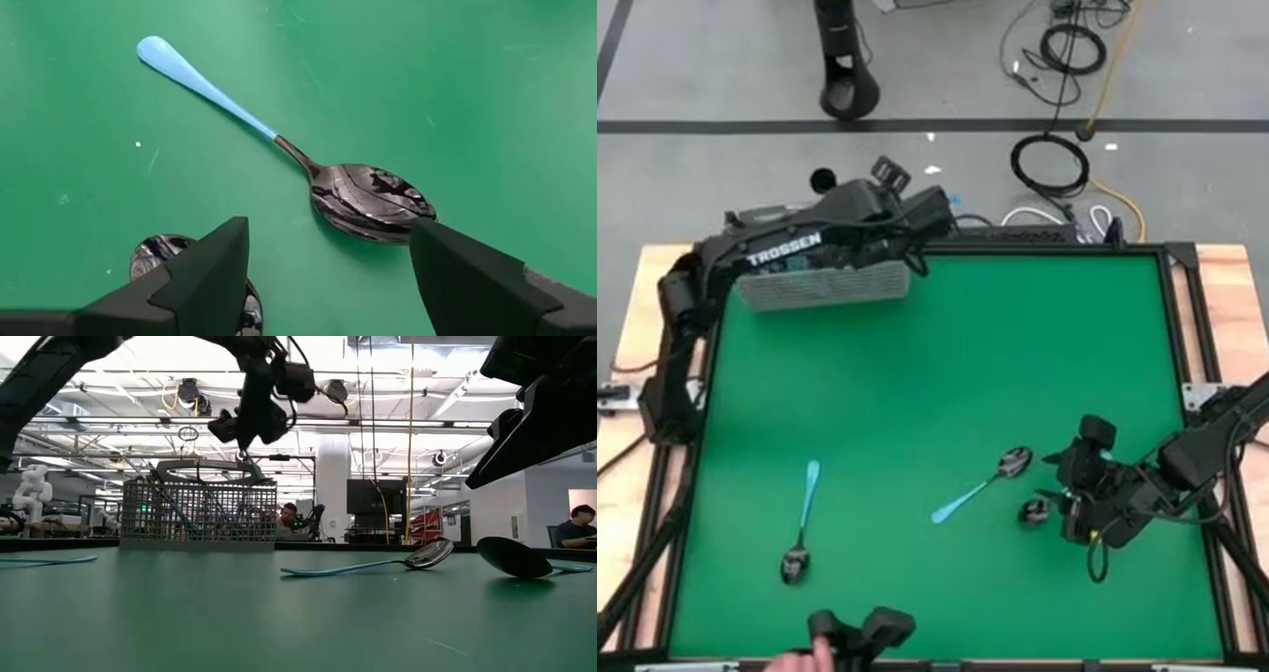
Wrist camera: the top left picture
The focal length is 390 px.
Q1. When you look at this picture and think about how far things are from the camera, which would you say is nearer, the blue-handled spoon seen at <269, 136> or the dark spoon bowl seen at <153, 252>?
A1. The dark spoon bowl.

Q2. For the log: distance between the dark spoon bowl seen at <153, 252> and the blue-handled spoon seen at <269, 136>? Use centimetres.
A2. 8.7 cm.

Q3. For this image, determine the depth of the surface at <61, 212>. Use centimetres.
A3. 18.8 cm.

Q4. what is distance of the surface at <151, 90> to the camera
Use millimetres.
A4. 225 mm.

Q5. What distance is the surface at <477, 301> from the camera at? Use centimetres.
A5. 7.5 cm.

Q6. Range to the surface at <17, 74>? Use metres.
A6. 0.224 m.

